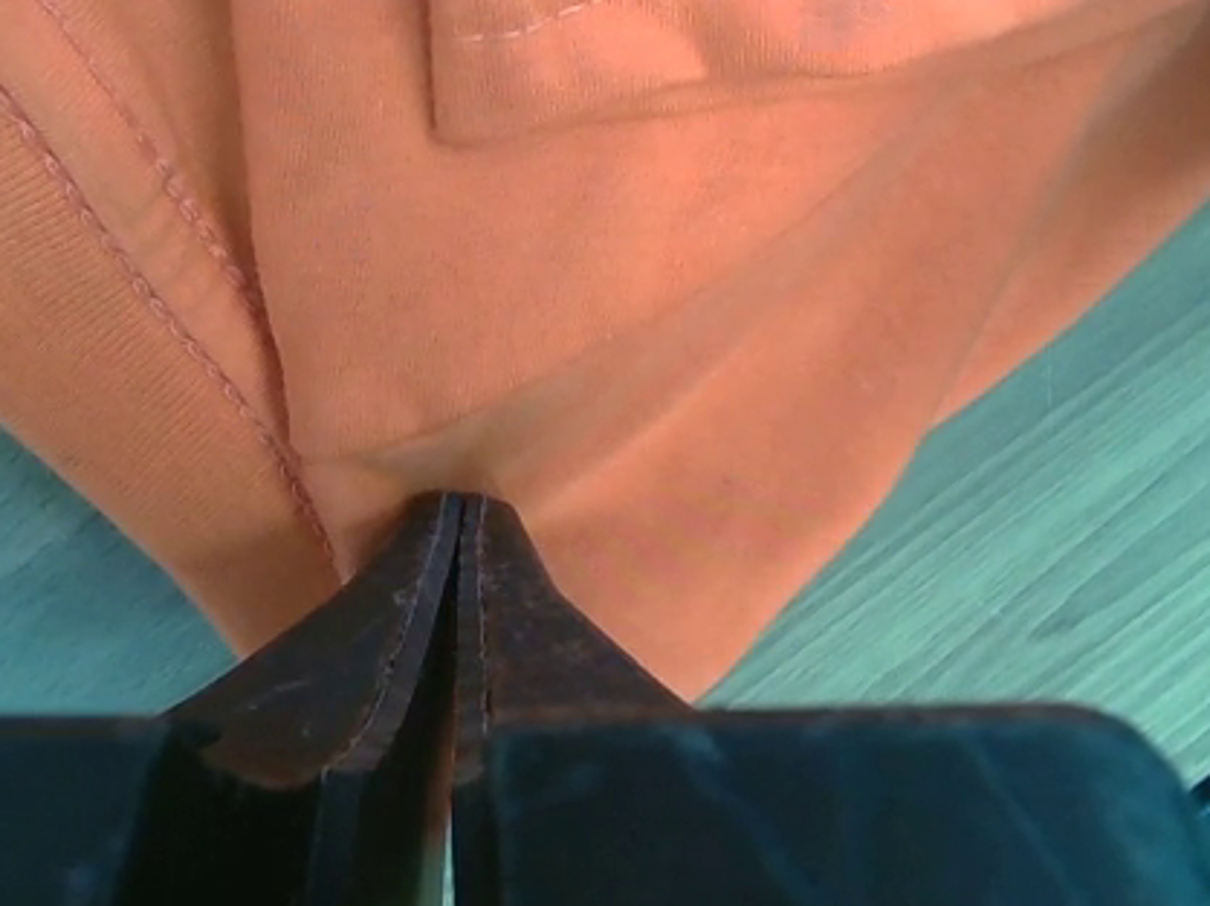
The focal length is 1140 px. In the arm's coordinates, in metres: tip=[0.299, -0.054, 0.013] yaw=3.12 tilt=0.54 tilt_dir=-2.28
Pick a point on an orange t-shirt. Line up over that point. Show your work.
Orange t-shirt: pixel (586, 102)
Going straight down, the gripper lands at: (450, 498)
Gap right in the image ≈ 0.009 m
Gap up in the image ≈ 0.057 m
Image right, in the arm's axes = (cos(yaw), sin(yaw)) = (cos(3.12), sin(3.12)) = (-1.000, 0.022)
Image up, in the arm's axes = (-sin(yaw), cos(yaw)) = (-0.022, -1.000)
Move = gap right × image right + gap up × image up = 0.009 × (-1.000, 0.022) + 0.057 × (-0.022, -1.000) = (-0.010, -0.057) m
New position = tip + move = (0.299, -0.054) + (-0.010, -0.057) = (0.289, -0.111) m
Distance to move = √((-0.010)² + (-0.057)²) = 0.058 m
Lined up already (within 0.02 m)? 0.058 ≥ 0.02, so no
